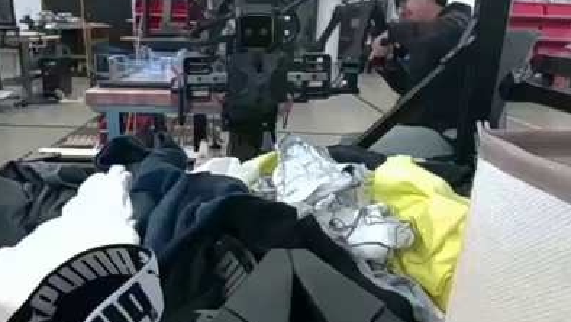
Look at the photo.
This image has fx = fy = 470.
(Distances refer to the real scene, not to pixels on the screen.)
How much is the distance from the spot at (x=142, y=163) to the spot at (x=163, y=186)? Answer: approximately 2.2 inches
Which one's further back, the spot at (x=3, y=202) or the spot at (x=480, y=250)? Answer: the spot at (x=3, y=202)
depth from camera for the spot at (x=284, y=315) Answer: approximately 2.8 inches
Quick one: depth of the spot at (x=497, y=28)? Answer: approximately 28.8 inches
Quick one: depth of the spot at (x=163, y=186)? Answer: approximately 18.4 inches
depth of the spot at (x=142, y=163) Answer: approximately 20.0 inches
